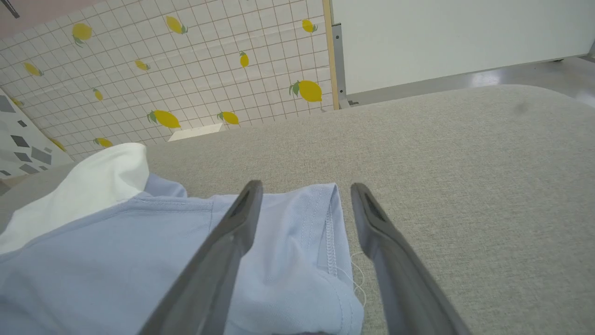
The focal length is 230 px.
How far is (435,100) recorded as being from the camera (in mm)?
363

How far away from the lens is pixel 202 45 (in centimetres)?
76.0

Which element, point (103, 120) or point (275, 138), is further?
point (103, 120)

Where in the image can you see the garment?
(115,260)

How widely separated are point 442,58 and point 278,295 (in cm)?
116.1

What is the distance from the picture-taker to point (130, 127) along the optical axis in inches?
37.66

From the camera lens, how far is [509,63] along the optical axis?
974mm

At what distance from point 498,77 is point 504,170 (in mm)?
1134

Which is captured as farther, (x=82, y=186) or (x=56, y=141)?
(x=56, y=141)

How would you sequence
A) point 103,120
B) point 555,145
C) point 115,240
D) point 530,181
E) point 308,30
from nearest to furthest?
point 115,240 < point 530,181 < point 555,145 < point 308,30 < point 103,120

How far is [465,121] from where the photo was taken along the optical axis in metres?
0.297

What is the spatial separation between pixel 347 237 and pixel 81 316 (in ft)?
0.664

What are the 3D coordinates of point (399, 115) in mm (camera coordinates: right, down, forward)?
(150, -76, 341)

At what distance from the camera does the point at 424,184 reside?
0.225m

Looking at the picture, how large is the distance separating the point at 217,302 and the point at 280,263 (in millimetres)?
104

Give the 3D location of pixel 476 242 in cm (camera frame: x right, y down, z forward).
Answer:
(13.8, 5.9, 17.5)

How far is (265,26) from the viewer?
726 millimetres

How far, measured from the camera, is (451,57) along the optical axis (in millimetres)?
954
